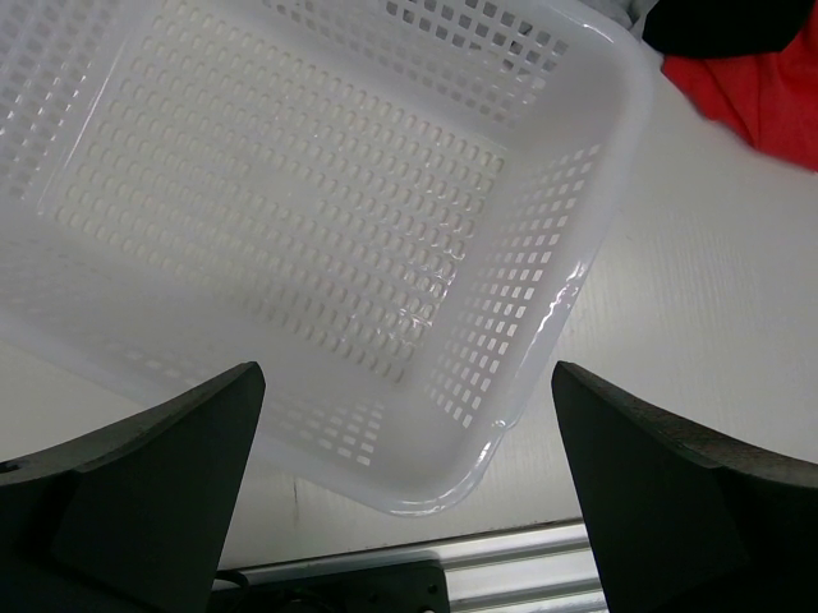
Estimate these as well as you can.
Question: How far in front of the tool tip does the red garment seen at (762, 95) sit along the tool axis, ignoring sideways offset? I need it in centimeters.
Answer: 23.6 cm.

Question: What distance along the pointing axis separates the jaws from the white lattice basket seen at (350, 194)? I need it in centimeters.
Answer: 19.2 cm.

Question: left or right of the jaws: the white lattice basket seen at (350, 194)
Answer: Left.

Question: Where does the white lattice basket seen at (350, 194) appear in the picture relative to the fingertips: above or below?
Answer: Above.

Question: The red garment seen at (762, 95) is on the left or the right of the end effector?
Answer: Right.

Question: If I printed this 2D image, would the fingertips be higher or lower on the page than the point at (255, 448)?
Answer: Higher.

